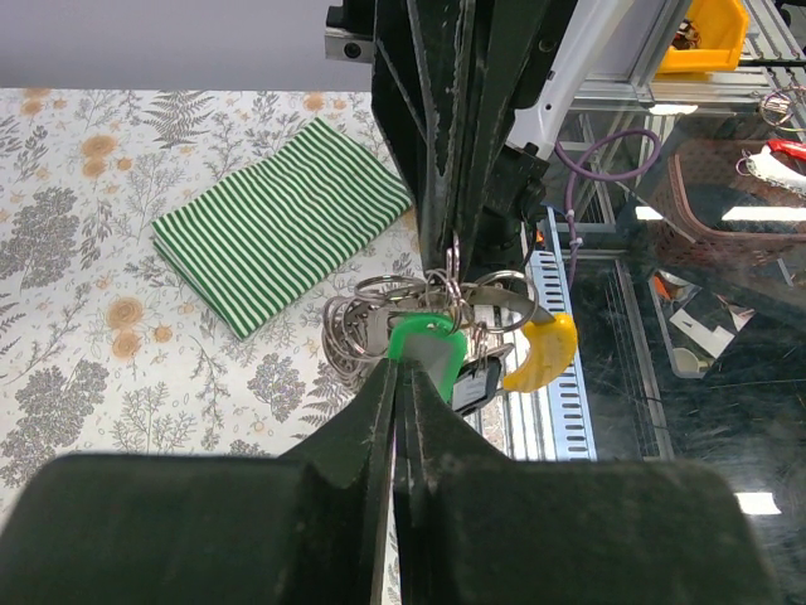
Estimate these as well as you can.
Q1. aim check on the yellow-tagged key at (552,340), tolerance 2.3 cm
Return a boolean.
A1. False

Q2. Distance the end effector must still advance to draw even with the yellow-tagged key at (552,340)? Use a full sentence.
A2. Only counting the approach direction, the yellow-tagged key at (552,340) is forward of the fingertip plane by 17 mm.

